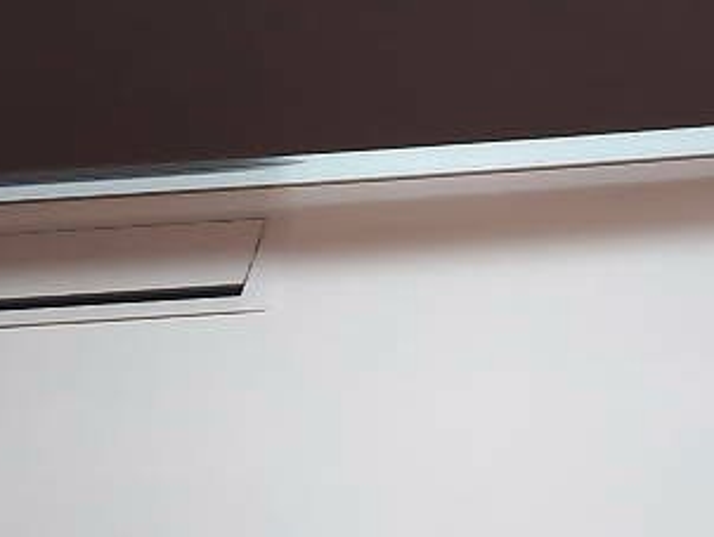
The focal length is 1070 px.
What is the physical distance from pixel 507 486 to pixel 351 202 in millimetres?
279

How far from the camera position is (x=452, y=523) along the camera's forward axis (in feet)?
1.143

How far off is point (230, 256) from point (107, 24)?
14.4cm

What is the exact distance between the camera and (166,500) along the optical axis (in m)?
0.380

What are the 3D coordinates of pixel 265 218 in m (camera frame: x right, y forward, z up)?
(-0.049, 0.604, 0.027)

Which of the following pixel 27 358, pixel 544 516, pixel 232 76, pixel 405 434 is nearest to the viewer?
pixel 544 516

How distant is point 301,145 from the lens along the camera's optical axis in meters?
0.625

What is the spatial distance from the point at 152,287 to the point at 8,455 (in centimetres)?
13.9

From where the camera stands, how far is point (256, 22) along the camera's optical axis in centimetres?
59.3

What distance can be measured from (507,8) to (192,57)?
6.74 inches

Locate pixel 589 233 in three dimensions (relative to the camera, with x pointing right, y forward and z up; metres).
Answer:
(0.119, 0.547, 0.019)

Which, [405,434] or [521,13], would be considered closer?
[405,434]

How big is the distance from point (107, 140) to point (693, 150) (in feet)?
1.115

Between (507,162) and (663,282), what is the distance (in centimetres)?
17.6

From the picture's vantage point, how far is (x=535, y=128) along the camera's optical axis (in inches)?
23.89

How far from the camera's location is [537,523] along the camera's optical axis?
343 mm

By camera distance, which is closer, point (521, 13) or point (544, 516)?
point (544, 516)

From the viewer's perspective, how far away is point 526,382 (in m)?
0.423

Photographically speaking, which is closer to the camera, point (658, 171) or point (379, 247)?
point (379, 247)

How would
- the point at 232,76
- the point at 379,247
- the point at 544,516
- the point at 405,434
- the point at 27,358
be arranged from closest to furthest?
1. the point at 544,516
2. the point at 405,434
3. the point at 27,358
4. the point at 379,247
5. the point at 232,76

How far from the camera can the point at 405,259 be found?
0.539m

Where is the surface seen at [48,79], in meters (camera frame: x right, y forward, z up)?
(-0.166, 0.620, 0.101)

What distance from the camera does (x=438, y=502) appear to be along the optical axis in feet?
1.181
